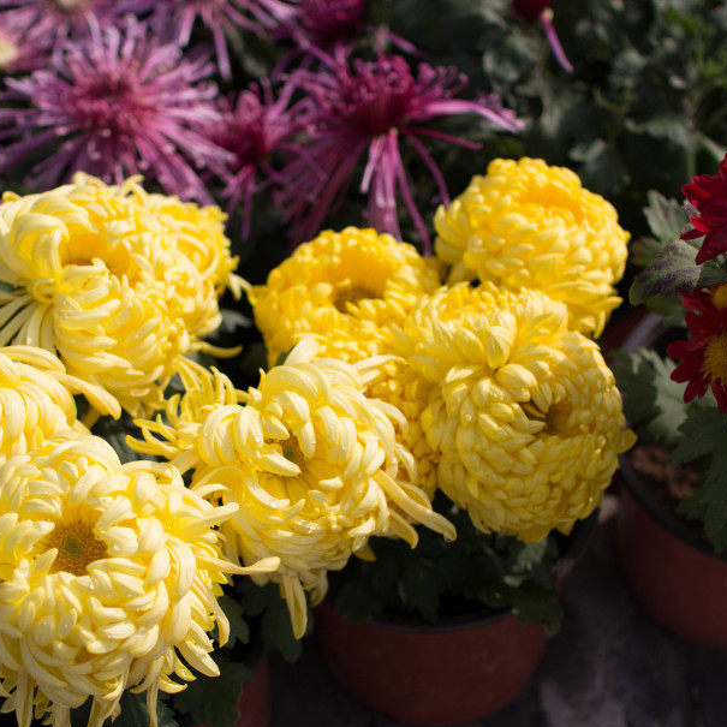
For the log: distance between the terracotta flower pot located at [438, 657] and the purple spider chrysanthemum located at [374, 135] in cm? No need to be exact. 36 cm.
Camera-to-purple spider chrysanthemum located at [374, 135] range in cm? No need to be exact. 79 cm.
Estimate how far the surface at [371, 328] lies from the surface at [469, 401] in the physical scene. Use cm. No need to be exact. 8 cm.
